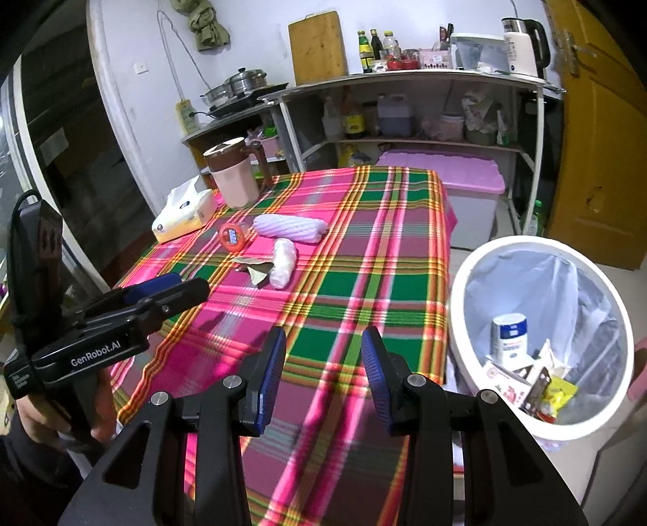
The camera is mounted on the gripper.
What's the distance to the white bin at [477, 263] from the camera position, in cm? Answer in JSON.
=> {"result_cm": 23.2}
Looking at this photo, would you say the spot at [426, 305] is nearer to the camera than the spot at [328, 213]? Answer in JSON.
=> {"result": true}
The spot at [380, 208] or the bottle at [510, 338], which one's closer? Answer in JSON.
=> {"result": "bottle at [510, 338]"}
What's the depth of the spot at [423, 380] in this frame, in cm? Answer in JSON.
=> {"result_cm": 7.7}
Give me the depth of the spot at [404, 113]. Give it in cm. Answer in JSON.
=> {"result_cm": 93.6}
Of the spot at [166, 307] and the spot at [477, 268], which lies nearer to the camera? Answer in JSON.
=> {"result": "spot at [166, 307]"}
